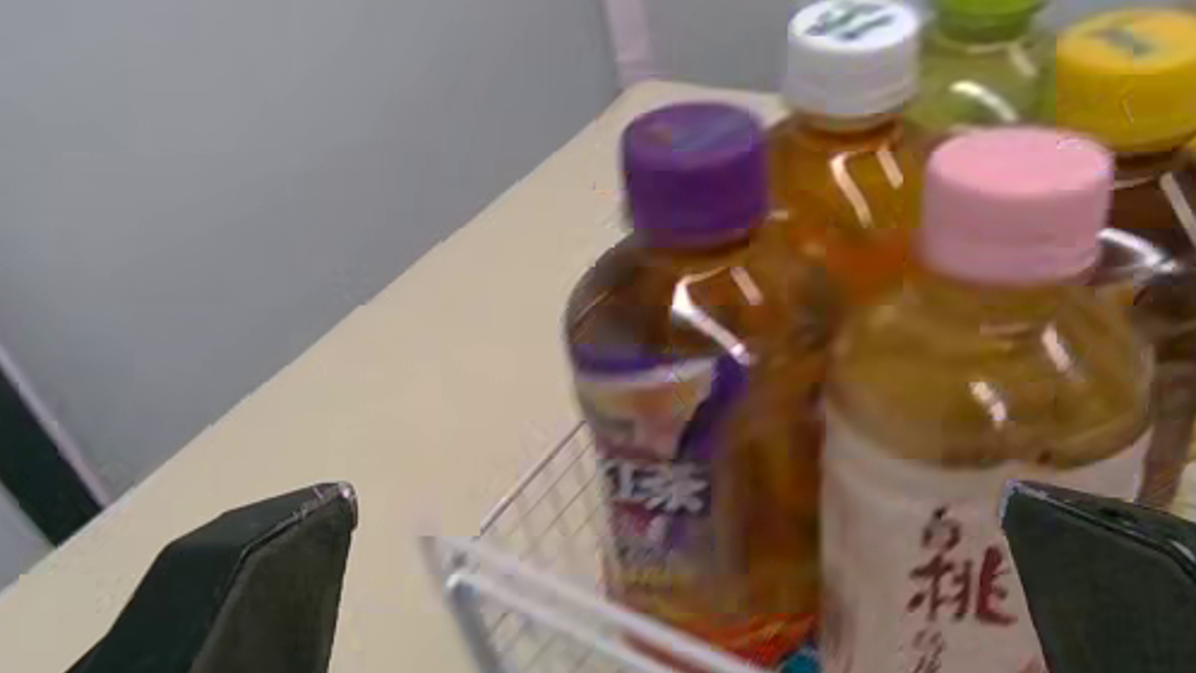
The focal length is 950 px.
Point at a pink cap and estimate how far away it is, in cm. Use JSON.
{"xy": [1014, 210], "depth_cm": 15.0}
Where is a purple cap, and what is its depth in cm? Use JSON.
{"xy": [695, 157], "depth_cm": 18.1}
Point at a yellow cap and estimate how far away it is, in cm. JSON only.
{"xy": [1132, 70], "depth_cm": 18.1}
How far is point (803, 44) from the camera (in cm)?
20.9
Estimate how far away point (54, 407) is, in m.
0.716
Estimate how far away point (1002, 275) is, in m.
0.157
